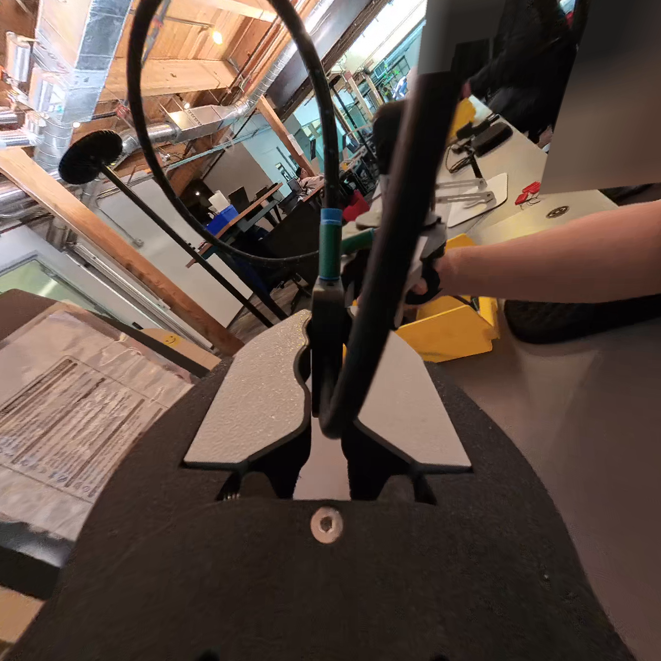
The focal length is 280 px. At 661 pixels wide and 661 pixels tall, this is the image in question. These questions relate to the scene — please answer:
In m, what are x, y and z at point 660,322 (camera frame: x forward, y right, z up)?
(0.299, 0.355, 0.008)

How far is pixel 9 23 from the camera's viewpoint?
7.417 feet

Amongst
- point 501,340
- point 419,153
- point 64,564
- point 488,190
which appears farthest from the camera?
point 488,190

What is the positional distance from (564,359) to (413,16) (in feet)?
23.091

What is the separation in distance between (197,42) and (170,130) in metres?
1.577

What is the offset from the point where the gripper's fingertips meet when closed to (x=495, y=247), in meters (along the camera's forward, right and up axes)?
(0.173, 0.190, 0.087)

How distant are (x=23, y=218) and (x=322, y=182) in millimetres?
3655

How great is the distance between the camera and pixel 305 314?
0.119 meters

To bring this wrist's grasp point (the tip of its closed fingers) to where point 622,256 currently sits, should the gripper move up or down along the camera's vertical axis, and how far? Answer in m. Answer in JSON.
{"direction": "up", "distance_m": 0.067}

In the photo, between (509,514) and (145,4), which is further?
(145,4)

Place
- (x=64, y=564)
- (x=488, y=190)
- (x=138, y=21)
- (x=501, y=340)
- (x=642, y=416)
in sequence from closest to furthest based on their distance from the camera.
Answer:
(x=138, y=21) < (x=642, y=416) < (x=64, y=564) < (x=501, y=340) < (x=488, y=190)

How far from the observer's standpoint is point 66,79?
2.038 metres

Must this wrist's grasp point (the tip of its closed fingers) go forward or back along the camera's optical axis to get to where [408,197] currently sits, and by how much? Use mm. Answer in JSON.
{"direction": "back", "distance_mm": 95}

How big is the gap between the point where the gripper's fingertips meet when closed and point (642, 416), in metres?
0.320

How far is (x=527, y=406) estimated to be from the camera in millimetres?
324

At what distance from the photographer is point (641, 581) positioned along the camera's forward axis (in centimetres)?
19.5

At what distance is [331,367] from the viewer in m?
0.120

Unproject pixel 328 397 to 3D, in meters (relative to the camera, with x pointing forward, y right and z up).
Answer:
(0.107, -0.001, -0.026)

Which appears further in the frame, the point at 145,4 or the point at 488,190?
the point at 488,190

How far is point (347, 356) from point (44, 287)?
4.873 meters

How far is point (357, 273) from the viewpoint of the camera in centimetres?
21.7

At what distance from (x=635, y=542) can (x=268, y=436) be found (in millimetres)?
311

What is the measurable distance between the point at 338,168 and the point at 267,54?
271.97 inches

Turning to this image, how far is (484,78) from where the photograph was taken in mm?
1550

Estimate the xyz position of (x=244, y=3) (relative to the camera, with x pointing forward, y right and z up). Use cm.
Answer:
(362.6, -112.3, 426.9)

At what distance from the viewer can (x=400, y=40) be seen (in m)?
4.992

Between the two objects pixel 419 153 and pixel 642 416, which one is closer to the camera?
pixel 419 153
